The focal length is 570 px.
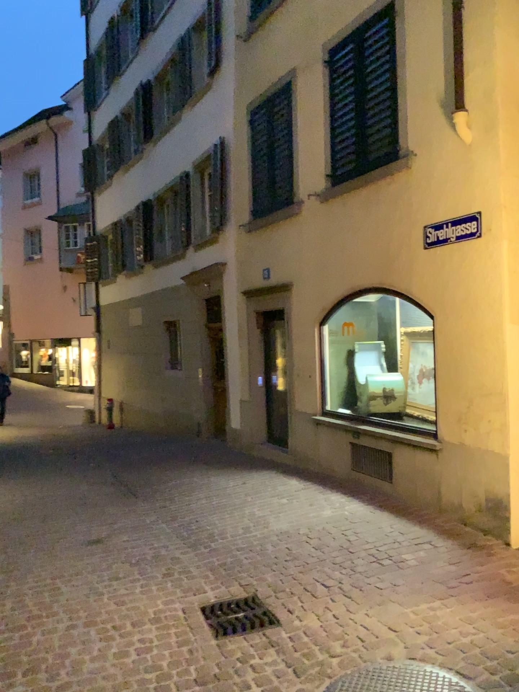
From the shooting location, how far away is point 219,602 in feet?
11.7

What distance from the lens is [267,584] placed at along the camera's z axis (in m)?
3.81

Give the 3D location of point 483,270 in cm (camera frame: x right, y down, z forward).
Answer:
(181, -55, 459)

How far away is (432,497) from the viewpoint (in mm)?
4930

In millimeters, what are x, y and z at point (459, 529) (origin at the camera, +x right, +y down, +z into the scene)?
(1629, 1550, 4637)

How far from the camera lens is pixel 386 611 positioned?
3287 millimetres

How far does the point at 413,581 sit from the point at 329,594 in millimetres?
572

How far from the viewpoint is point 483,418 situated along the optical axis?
4.59 m

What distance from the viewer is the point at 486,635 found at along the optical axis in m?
2.96

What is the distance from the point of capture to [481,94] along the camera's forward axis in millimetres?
4512

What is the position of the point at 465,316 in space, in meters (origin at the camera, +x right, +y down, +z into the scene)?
(1.69, -0.18, 4.70)

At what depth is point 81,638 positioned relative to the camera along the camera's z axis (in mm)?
3162

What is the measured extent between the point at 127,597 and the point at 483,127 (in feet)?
14.2

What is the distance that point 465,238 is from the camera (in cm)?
465
